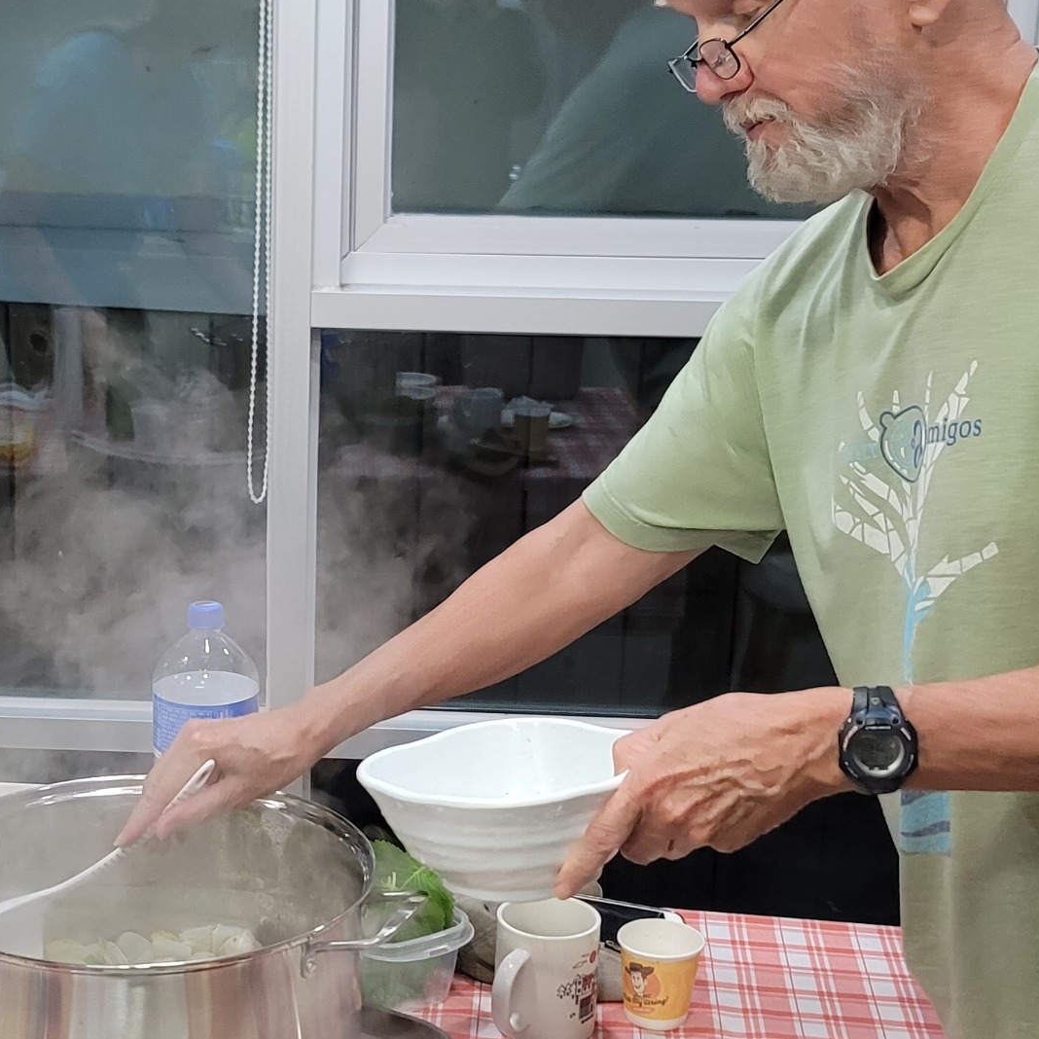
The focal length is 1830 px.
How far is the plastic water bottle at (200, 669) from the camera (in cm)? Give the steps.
Opposite edges: (220, 603), (162, 753)
Physical span ~ 21.8 cm
Span in the image = sqrt((220 - 162)**2 + (753 - 603)**2) = 161 px
Distance from the camera = focal length * physical span / span in the image = 1830 * 21.8 / 161 = 247.8 cm
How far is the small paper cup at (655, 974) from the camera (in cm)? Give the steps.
Opposite edges: (662, 917), (662, 1031)
Physical span ~ 10.1 cm
Span in the image = 1031 - 917 = 114 px
Distance from the camera = focal length * physical span / span in the image = 1830 * 10.1 / 114 = 162.1 cm
